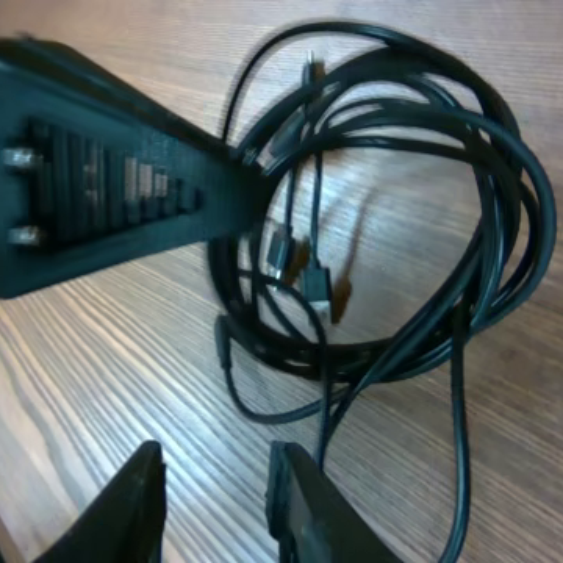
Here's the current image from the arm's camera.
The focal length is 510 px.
Query: Please report the distance between the lens and the small plug @ <316, 283>. Measure in metres. No need to be exact.
Result: 0.25
Query: What's the lateral misalignment of the small plug @ <316, 283> relative to the jaws (metres)? No need to be exact. Positive means left.
Result: -0.04
